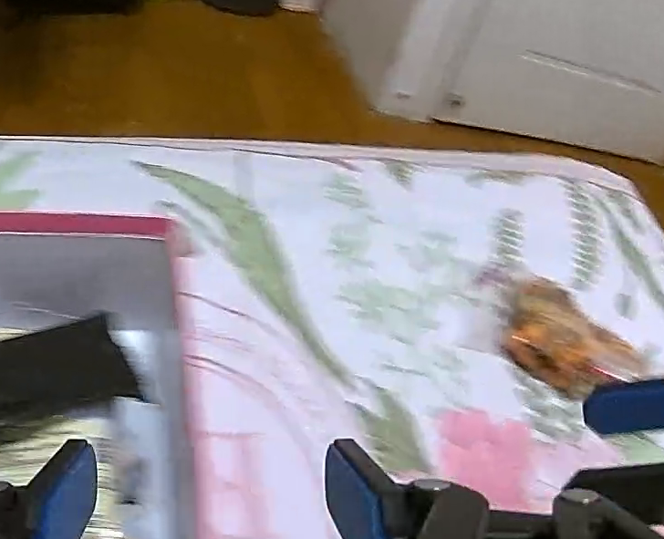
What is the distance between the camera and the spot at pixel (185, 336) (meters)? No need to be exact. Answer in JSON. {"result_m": 0.32}
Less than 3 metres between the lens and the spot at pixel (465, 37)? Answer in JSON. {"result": true}
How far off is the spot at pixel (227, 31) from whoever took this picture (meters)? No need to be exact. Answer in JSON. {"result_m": 1.62}
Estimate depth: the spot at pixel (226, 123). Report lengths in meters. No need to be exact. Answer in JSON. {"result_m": 1.36}
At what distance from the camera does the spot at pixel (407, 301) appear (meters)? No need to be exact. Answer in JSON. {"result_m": 0.53}
